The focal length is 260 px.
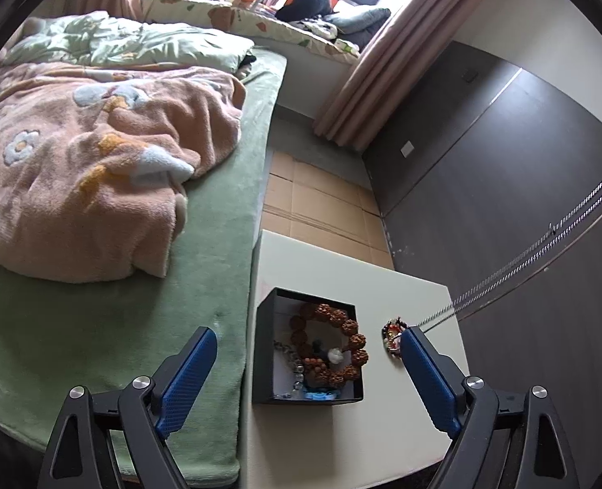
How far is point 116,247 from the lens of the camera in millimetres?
209

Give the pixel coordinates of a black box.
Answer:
(307, 398)

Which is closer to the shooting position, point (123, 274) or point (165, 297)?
point (123, 274)

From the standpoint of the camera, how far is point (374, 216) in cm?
142.5

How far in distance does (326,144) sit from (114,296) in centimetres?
173.0

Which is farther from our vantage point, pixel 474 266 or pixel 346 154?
pixel 346 154

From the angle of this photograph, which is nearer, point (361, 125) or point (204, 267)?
point (204, 267)

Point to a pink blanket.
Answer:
(88, 169)

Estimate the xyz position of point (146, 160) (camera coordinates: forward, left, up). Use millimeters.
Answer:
(239, 173, 96)

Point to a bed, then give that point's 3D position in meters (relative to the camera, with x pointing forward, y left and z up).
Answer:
(97, 323), at (0.198, 0.217, -0.079)

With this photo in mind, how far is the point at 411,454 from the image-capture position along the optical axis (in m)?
0.25

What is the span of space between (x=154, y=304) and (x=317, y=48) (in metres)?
1.67

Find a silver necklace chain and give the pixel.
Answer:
(526, 256)

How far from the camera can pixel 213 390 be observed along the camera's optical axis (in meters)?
0.22

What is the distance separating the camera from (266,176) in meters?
1.21

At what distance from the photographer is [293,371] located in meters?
0.26

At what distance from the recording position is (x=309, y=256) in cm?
39.5

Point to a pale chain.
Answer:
[299, 369]

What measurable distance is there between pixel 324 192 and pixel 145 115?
1.11 meters

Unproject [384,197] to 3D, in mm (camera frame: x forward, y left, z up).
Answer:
(1478, -503, 288)

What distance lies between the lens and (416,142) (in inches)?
51.09

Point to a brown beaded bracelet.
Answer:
(349, 343)

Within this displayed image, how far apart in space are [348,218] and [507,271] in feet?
2.66
